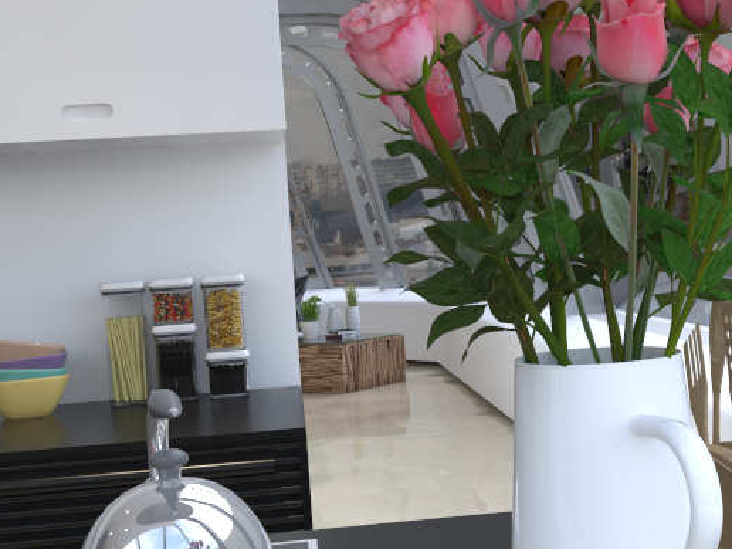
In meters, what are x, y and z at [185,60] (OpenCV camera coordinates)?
(-0.43, -0.52, 3.07)

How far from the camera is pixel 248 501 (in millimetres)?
2644

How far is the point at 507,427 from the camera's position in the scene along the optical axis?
26.1ft

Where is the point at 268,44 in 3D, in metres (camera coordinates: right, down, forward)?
(-0.23, -0.56, 3.09)

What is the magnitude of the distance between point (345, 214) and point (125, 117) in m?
10.5

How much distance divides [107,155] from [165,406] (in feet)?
7.14

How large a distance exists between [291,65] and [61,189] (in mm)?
9173

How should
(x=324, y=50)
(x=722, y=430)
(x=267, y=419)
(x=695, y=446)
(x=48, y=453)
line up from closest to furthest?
(x=695, y=446)
(x=48, y=453)
(x=267, y=419)
(x=722, y=430)
(x=324, y=50)

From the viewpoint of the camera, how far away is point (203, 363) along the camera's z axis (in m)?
3.43

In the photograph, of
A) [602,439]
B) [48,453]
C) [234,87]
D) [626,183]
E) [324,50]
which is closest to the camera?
[602,439]

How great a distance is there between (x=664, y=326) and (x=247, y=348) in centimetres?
317

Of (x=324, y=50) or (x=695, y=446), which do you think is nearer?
(x=695, y=446)

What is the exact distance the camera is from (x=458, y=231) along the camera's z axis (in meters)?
0.77

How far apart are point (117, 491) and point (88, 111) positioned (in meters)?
0.97

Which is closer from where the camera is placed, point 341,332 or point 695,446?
point 695,446

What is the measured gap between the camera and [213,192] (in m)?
3.43

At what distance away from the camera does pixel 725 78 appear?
0.80 meters

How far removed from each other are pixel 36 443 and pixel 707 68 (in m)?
2.16

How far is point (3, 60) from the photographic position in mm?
3047

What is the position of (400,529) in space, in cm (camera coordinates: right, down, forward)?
(5, 33, 164)

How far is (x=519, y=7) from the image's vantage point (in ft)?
2.62

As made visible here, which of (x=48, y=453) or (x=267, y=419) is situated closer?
(x=48, y=453)

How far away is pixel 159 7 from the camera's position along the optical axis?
10.1ft
